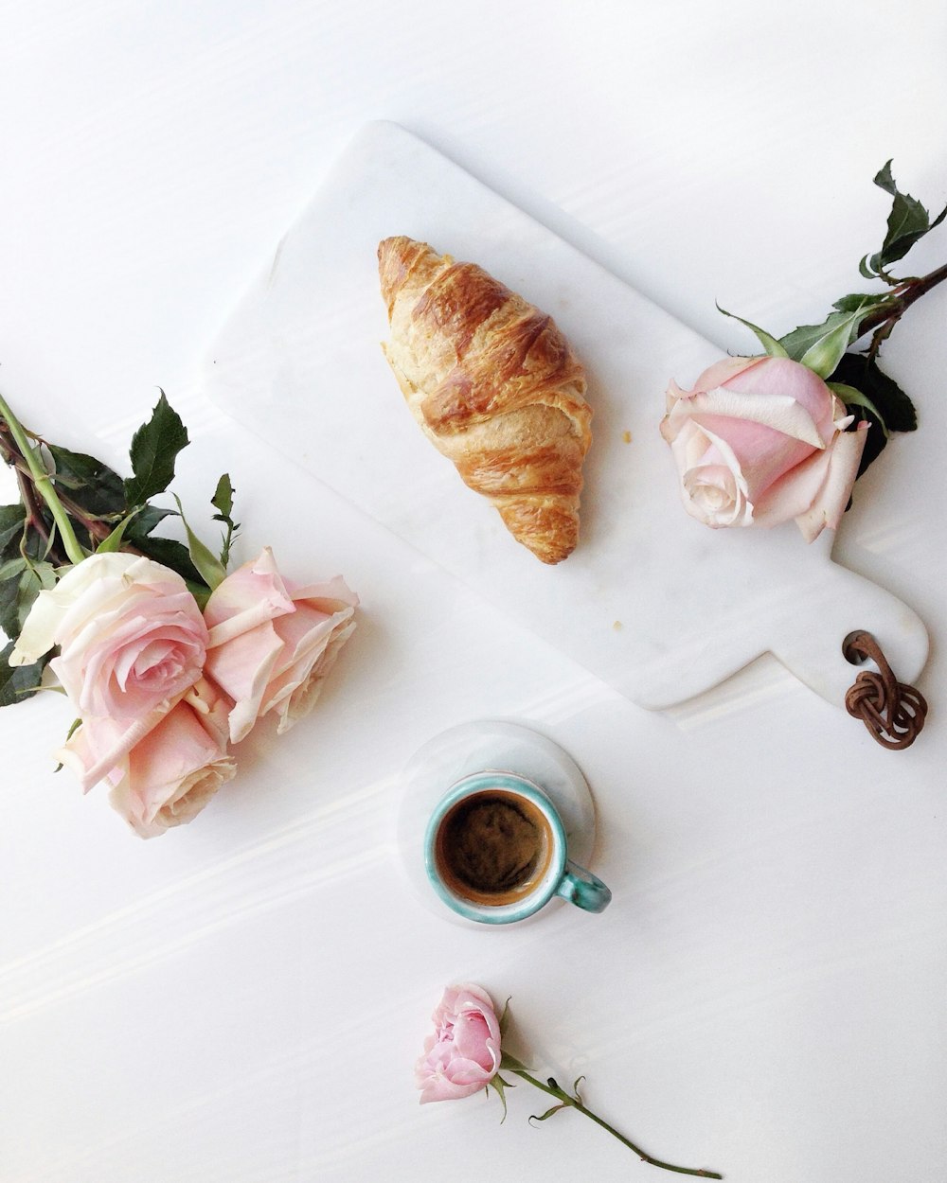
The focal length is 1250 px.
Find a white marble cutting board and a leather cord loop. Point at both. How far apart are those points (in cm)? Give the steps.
White marble cutting board: at (634, 506), depth ~ 54.5 cm
Leather cord loop: at (884, 697), depth ~ 53.0 cm
Offset across the image ~ 13.2 cm
Depth offset = 54.5 - 53.0 = 1.5 cm
Distance = sqrt(offset across the image**2 + depth offset**2) = sqrt(13.2**2 + 1.5**2) = 13.3 cm
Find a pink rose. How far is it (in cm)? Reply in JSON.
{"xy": [118, 647], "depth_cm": 48.8}
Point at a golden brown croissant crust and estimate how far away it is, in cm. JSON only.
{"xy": [491, 389], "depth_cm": 49.9}
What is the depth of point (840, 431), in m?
0.50
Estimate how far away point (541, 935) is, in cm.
56.7
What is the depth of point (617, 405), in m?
0.54
